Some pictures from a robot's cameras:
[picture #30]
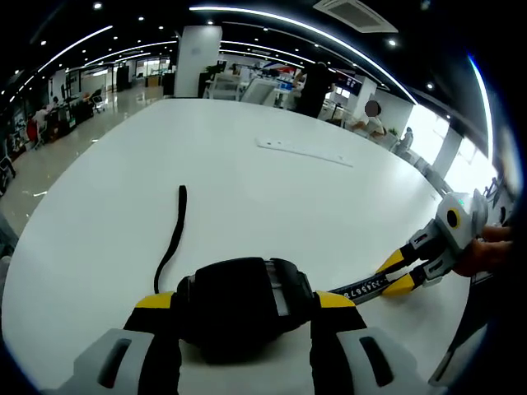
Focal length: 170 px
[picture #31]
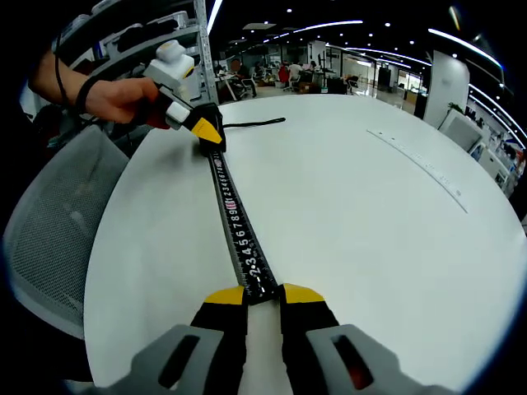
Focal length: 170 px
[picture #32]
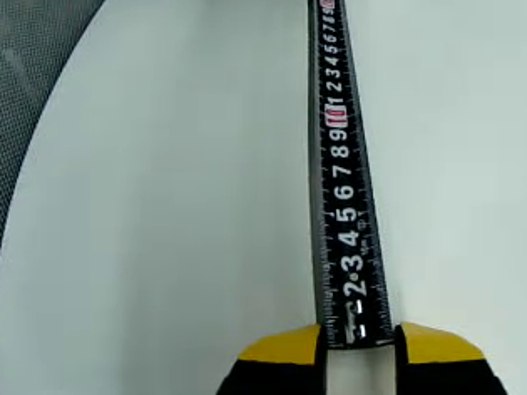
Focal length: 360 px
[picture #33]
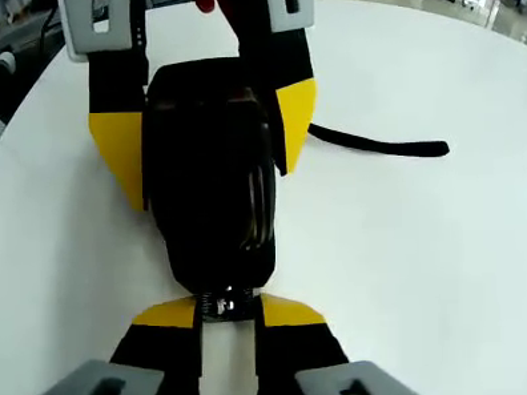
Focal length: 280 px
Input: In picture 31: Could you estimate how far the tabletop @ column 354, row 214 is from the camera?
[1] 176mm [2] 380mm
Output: 1
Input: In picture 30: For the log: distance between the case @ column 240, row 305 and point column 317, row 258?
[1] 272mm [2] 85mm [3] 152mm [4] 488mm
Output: 3
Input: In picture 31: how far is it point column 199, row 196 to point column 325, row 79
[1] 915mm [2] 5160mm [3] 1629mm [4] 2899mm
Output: 2
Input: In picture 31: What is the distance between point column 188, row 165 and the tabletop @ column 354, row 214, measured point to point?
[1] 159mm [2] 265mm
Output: 2
